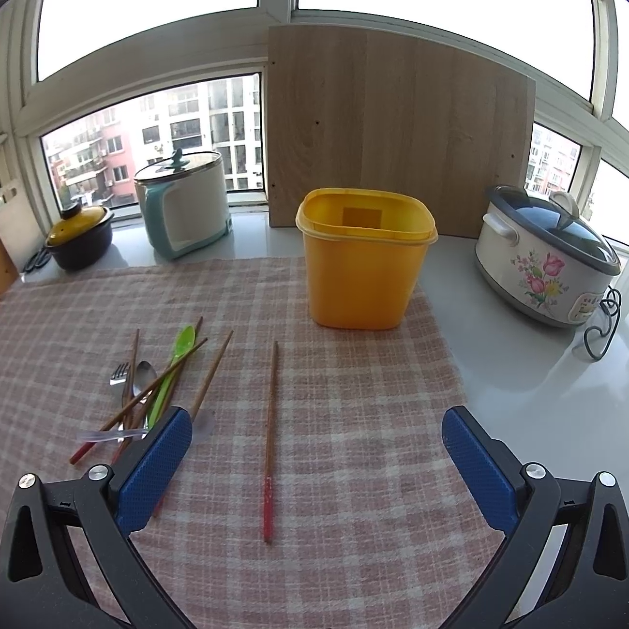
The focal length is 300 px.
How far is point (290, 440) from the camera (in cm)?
26.3
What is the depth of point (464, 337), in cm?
36.2
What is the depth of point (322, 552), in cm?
18.7
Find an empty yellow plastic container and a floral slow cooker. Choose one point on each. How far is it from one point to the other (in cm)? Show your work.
Empty yellow plastic container: at (366, 257), depth ≈ 27.9 cm
Floral slow cooker: at (548, 257), depth ≈ 30.5 cm
Gap in the image plane ≈ 26.6 cm
Depth gap = 30.5 − 27.9 = 2.6 cm
Total distance = √(gap in the image plane² + depth gap²) = √(26.6² + 2.6²) = 26.7 cm
